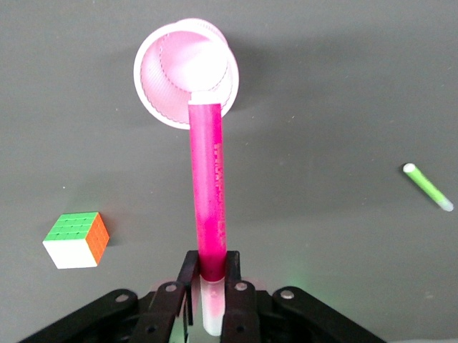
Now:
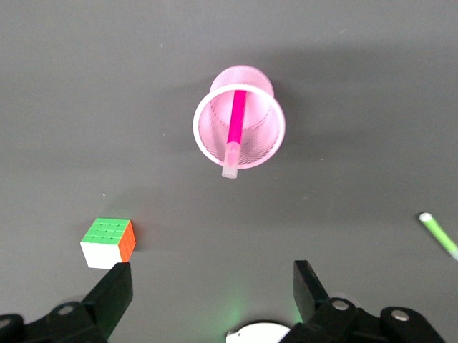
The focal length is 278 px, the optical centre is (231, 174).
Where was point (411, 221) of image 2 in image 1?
[396, 175]
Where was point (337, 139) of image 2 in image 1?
[306, 92]
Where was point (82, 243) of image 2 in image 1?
[45, 242]
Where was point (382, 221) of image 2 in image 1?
[365, 178]
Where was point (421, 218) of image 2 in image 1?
[404, 170]
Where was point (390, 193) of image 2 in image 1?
[369, 146]
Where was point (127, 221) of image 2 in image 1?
[95, 214]
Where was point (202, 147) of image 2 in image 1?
[150, 107]
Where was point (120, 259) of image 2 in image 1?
[91, 256]
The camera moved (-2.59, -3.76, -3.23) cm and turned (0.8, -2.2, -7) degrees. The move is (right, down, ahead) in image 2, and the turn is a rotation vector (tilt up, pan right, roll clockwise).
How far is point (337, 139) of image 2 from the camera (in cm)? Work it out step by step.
Match in image 1: (306, 92)
Lens distortion: small
Corrected for the turn = (306, 92) rotated by (-0.8, 2.2, 7) degrees = (327, 106)
Disparity in y = 106 − 139 = -33 px
Pixels from centre = 106 − 174 = -68 px
Depth = (focal length × move down − pixels from centre × move ahead) ÷ disparity = (278 × (-3.76) − (-68) × (-3.23)) ÷ (-33) = (-1045.28 − 219.64) ÷ (-33) = -1264.92 ÷ (-33) = 38.3 cm
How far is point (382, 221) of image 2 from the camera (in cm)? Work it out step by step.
Match in image 1: (365, 178)
Lens distortion: small
Corrected for the turn = (365, 178) rotated by (-0.8, 2.2, 7) degrees = (377, 199)
Disparity in y = 199 − 221 = -22 px
Pixels from centre = 199 − 174 = 25 px
Depth = (focal length × move down − pixels from centre × move ahead) ÷ disparity = (278 × (-3.76) − 25 × (-3.23)) ÷ (-22) = (-1045.28 − (-80.75)) ÷ (-22) = -964.53 ÷ (-22) = 43.8 cm
